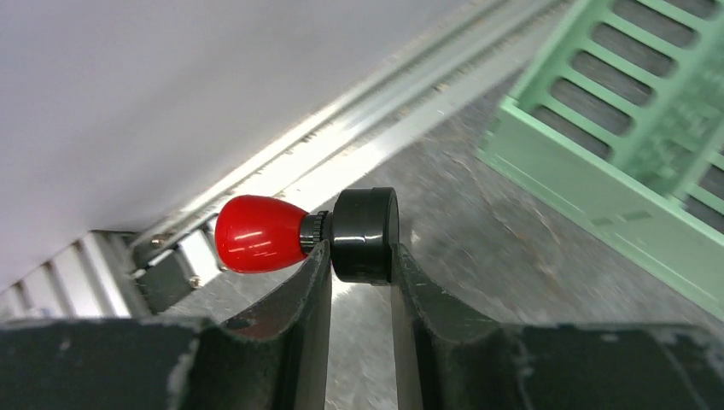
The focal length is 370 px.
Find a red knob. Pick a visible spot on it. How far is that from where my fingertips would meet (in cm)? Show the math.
Where the fingertips would meet: at (362, 252), depth ≈ 14.9 cm
Red knob: at (259, 221), depth ≈ 15.5 cm
Ahead = object depth - fingertip depth = 15.5 - 14.9 = 0.6 cm
Right of the fingertips ≈ -4.3 cm
Down from the fingertips ≈ -1.2 cm
Distance = √(ahead² + right² + down²) = √(0.6² + (-4.3)² + (-1.2)²) = 4.5 cm
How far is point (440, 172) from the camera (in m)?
0.257
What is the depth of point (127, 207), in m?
0.290
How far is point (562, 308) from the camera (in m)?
0.235
